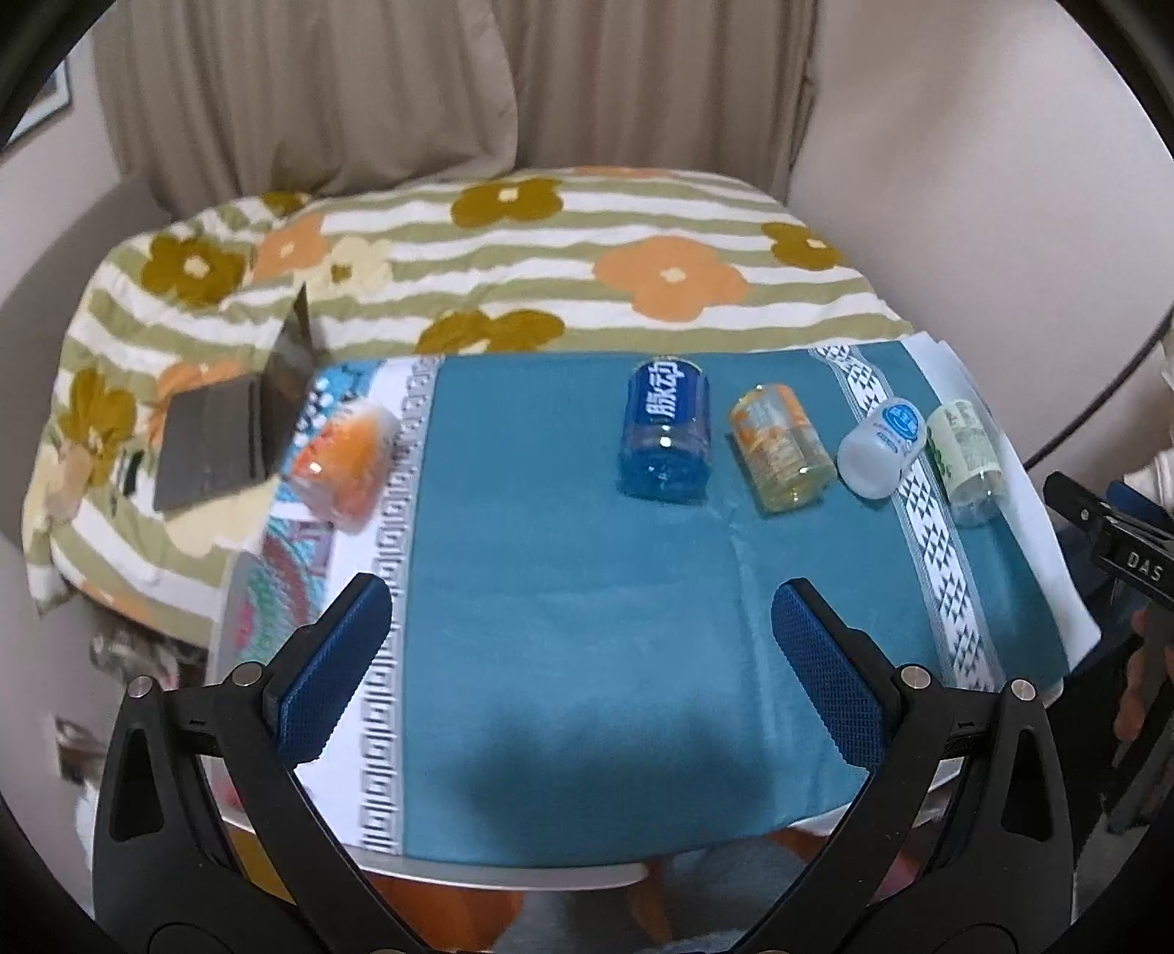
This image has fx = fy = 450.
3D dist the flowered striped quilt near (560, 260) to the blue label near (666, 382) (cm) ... 60.0
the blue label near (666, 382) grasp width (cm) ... 4.4
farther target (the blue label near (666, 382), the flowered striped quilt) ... flowered striped quilt
